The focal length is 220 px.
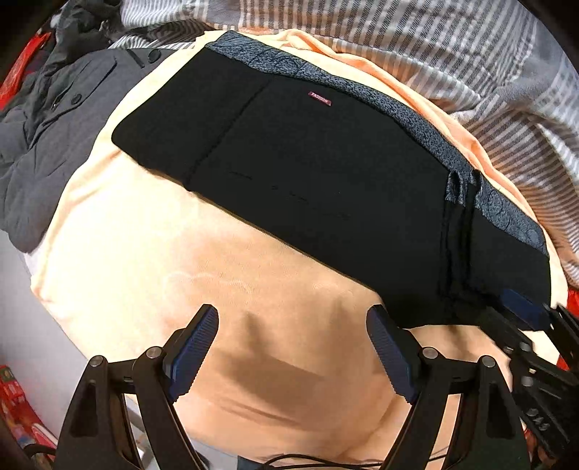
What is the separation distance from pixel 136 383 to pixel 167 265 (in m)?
0.113

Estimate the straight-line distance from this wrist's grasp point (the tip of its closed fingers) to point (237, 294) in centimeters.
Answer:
4.5

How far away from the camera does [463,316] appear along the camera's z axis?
0.555 feet

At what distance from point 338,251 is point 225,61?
21.0 centimetres

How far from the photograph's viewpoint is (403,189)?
6.75 inches

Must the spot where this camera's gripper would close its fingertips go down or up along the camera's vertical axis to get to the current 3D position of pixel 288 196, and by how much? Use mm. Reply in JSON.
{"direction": "up", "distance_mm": 69}

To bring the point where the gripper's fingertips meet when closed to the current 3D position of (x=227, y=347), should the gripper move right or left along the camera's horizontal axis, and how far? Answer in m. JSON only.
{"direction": "left", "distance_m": 0.046}

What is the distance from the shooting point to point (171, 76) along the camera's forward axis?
15.5 centimetres

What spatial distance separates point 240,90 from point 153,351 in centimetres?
19.9

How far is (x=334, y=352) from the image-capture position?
15.7 centimetres

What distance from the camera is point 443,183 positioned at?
0.615 ft

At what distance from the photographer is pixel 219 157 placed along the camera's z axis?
0.146 metres

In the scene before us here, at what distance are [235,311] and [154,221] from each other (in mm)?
96

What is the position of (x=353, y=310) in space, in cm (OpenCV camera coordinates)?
(4.9, 5.0, 16.2)

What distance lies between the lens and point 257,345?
0.152 metres

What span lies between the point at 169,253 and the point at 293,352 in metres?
0.120

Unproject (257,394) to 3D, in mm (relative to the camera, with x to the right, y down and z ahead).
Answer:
(-26, 117, 146)

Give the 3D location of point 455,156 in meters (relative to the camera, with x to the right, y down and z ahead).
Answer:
(0.185, -0.101, 0.185)

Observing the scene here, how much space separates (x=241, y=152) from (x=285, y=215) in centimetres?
5.7

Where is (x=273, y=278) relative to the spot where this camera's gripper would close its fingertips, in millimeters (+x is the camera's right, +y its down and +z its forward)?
(-12, -11, 28)

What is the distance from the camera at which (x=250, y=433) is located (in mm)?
141

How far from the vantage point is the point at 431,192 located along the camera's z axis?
18.0 cm
